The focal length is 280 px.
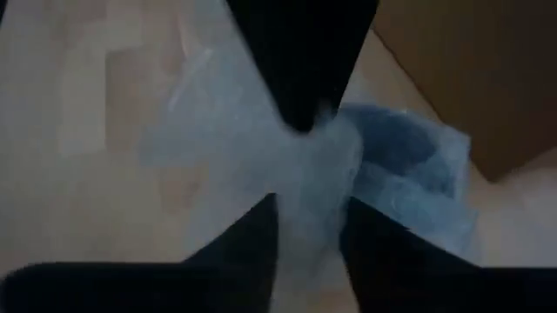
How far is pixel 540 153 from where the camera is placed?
8.38 inches

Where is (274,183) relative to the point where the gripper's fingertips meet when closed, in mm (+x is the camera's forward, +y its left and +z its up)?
(139, 15, -4)

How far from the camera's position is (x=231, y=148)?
0.868 ft

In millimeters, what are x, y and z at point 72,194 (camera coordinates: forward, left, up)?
(236, 174, -31)

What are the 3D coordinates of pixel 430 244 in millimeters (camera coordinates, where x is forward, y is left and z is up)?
(67, -36, -21)

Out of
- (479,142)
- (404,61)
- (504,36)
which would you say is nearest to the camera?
(504,36)

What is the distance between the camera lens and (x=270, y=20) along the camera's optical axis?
71mm

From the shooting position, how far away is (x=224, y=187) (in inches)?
9.60

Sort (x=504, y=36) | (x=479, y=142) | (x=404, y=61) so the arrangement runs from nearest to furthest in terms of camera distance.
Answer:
(x=504, y=36), (x=479, y=142), (x=404, y=61)

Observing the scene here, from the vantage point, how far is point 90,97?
291 millimetres

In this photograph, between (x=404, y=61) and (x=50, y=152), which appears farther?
(x=404, y=61)

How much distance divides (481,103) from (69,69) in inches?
16.54

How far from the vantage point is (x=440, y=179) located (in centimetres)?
15.0

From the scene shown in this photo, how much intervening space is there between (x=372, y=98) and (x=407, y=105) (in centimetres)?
3.8

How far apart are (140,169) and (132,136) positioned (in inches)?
1.50

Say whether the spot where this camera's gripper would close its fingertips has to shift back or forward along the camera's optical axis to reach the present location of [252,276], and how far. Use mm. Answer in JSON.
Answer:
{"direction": "back", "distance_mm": 56}

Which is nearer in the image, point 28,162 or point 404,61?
point 28,162

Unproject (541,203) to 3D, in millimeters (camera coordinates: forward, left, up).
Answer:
(250, -233, -40)

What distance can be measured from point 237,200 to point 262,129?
78mm

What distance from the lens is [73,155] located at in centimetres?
25.5

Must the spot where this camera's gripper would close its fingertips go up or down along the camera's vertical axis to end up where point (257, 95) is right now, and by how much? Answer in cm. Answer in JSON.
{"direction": "up", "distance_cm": 8.5}

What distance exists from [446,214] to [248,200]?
0.15 meters

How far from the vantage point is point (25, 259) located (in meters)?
0.21

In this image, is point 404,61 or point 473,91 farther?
point 404,61

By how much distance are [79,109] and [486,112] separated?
0.39 meters

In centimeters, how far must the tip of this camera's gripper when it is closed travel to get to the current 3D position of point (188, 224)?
14.9

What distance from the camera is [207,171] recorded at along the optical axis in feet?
0.82
